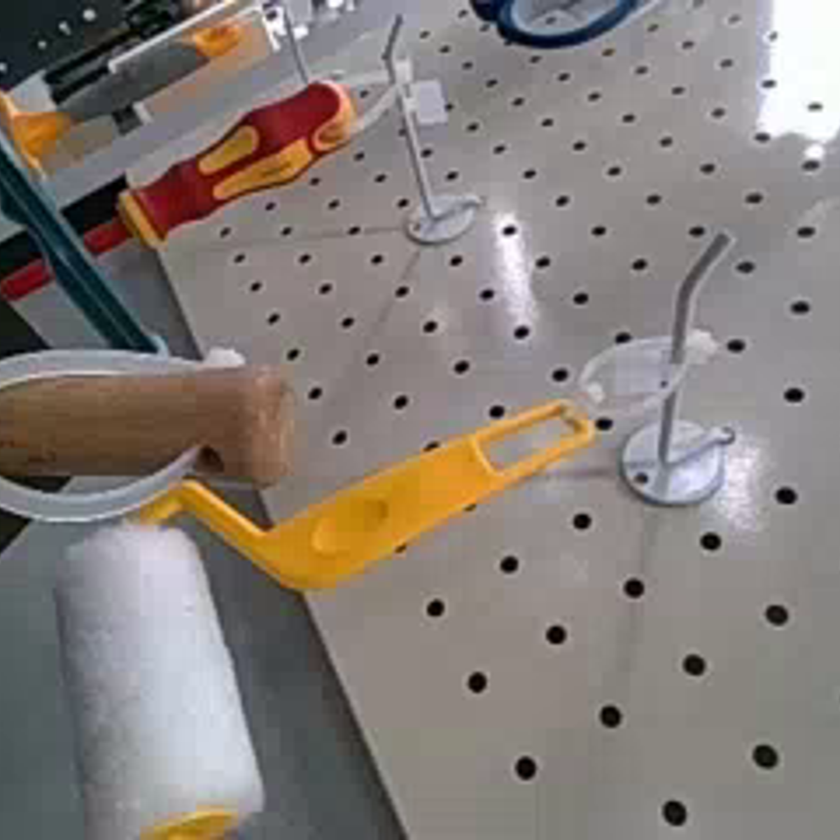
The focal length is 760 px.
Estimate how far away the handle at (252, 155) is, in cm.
29.4
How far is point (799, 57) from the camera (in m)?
0.362
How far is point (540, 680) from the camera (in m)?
0.232
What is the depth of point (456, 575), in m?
0.260
